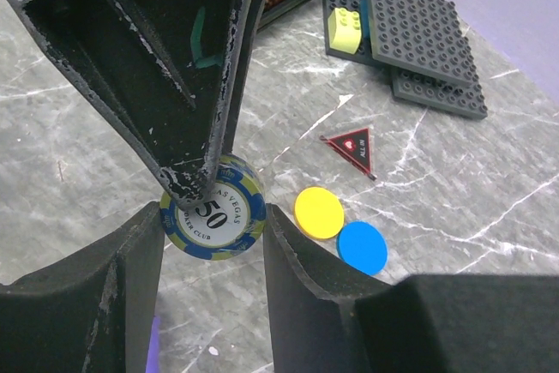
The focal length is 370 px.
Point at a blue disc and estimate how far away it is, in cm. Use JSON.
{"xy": [362, 247], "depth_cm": 34.4}
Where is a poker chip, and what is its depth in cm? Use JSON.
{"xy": [213, 219], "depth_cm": 13.8}
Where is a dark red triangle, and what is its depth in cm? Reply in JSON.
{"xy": [354, 146], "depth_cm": 39.4}
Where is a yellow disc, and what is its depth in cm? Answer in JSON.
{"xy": [318, 212], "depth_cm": 34.8}
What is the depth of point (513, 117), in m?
0.485
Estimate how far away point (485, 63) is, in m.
0.517
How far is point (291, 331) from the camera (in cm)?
8.2
